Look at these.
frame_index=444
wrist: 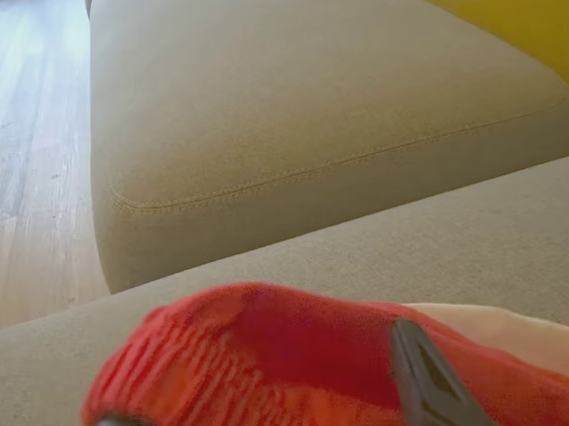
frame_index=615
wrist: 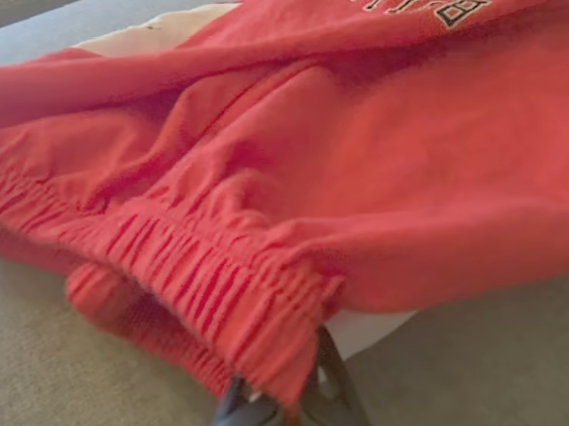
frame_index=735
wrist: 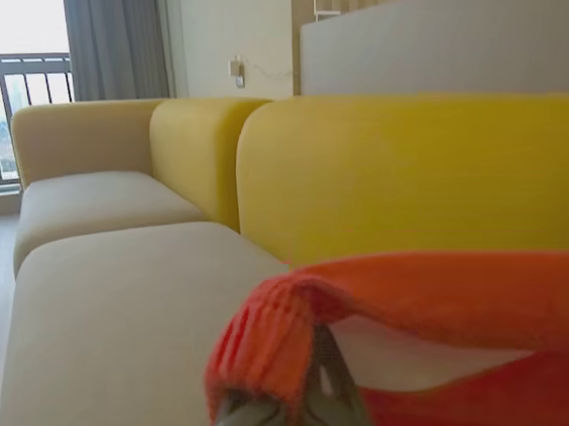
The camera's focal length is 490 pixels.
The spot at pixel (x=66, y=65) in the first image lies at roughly 192.2cm from the camera.
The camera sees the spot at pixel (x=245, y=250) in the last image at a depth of 114.5cm.
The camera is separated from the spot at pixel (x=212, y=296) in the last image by 85.4cm.
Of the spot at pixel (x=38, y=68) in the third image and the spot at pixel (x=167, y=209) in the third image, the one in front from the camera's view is the spot at pixel (x=167, y=209) in the third image.
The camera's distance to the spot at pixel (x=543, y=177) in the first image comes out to 37.2cm.
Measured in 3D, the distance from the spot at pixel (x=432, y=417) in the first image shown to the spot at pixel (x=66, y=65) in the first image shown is 210.2cm.
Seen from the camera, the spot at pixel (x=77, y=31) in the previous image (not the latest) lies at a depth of 30.4cm.
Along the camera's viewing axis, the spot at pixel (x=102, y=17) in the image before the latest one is 31.6cm out.
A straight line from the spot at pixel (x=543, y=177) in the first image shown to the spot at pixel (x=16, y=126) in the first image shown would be 155.2cm long.
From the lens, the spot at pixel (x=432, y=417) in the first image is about 7.5cm away.
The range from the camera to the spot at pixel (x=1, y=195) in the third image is 324.6cm.
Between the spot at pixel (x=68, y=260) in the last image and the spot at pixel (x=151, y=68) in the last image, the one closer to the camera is the spot at pixel (x=68, y=260) in the last image.
